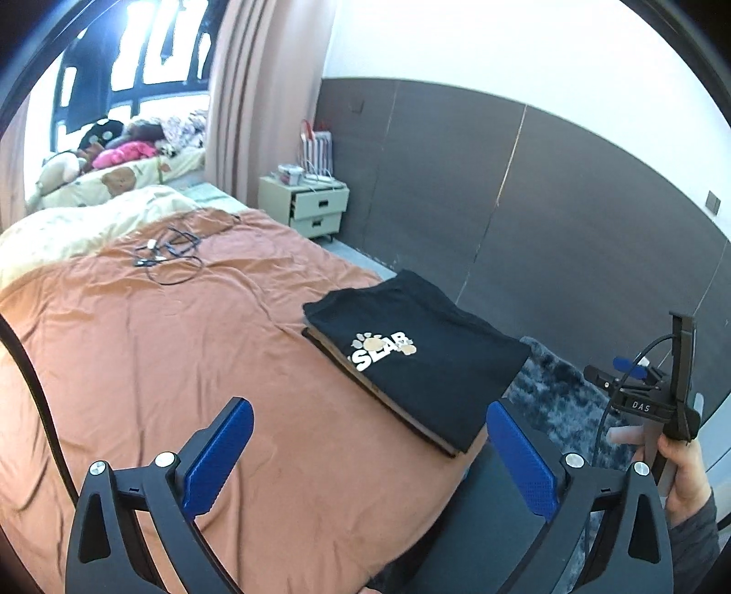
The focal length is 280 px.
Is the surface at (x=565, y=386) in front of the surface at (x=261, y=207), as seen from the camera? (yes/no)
Yes.
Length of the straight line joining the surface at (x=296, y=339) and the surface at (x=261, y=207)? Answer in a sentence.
Taking depth into account, the surface at (x=296, y=339) and the surface at (x=261, y=207) are 134.5 cm apart.
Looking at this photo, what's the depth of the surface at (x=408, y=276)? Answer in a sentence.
Measured from the camera, the surface at (x=408, y=276) is 62.9 cm away.
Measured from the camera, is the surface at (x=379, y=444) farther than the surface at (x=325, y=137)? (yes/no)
No.
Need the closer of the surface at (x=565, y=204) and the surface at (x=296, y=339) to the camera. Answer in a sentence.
In the comparison between the surface at (x=565, y=204) and the surface at (x=296, y=339), the closer to the camera is the surface at (x=296, y=339).
